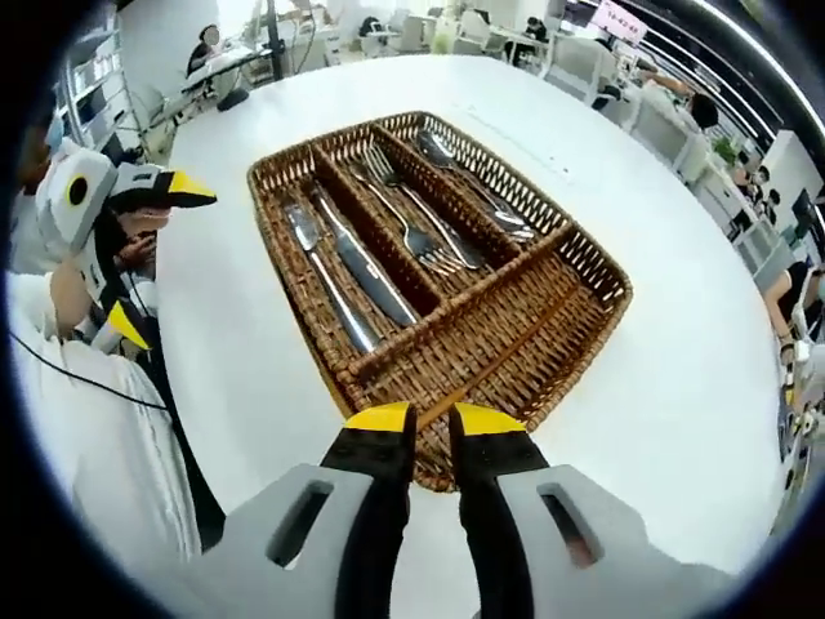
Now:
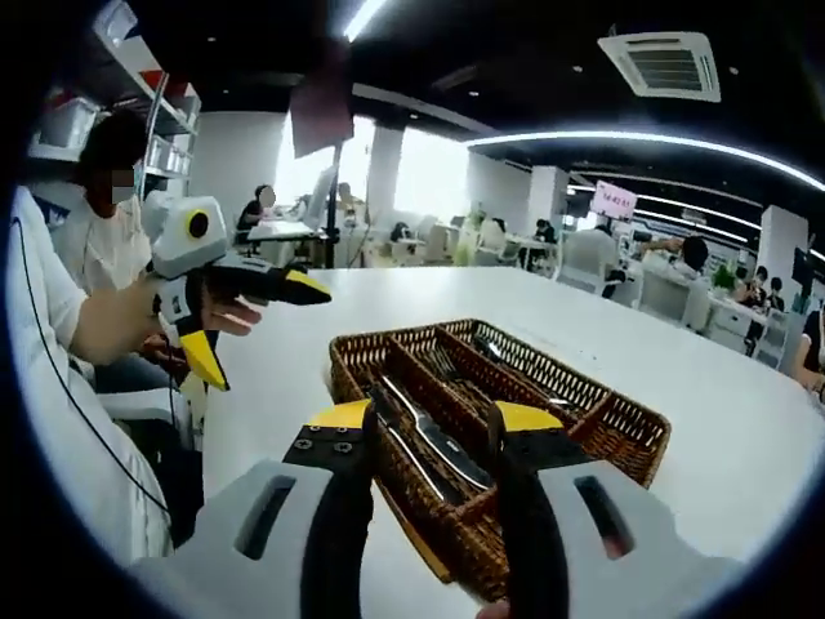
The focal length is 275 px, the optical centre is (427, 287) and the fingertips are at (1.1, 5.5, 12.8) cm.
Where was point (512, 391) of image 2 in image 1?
[451, 200]
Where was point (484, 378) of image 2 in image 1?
[422, 180]
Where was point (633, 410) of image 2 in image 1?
[594, 254]
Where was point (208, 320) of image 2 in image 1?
[132, 227]
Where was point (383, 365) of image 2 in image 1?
[313, 176]
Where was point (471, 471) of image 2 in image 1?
[390, 303]
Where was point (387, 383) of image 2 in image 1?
[315, 198]
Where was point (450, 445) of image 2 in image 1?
[370, 270]
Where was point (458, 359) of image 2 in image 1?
[396, 157]
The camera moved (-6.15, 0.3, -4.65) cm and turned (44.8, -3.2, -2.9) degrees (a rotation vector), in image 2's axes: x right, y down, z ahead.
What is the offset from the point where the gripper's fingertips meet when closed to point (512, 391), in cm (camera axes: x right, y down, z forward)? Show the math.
Same point in image 1: (451, 200)
Lens distortion: too large to triangulate
Estimated depth ~ 28.8 cm
Right of the camera ~ 9.8 cm
Down from the camera ~ 12.0 cm
Offset = (right, down, depth) - fingertips = (9.8, 12.0, 28.8) - (1.1, 5.5, 12.8) = (8.7, 6.5, 16.0) cm
Would the fingertips close on that exact spot? no
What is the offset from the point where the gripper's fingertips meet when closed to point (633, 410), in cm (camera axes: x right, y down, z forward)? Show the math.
Same point in image 1: (594, 254)
Lens distortion: too large to triangulate
Estimated depth ~ 22.4 cm
Right of the camera ~ 23.7 cm
Down from the camera ~ 14.3 cm
Offset = (right, down, depth) - fingertips = (23.7, 14.3, 22.4) - (1.1, 5.5, 12.8) = (22.6, 8.8, 9.6) cm
Would the fingertips close on that exact spot? no
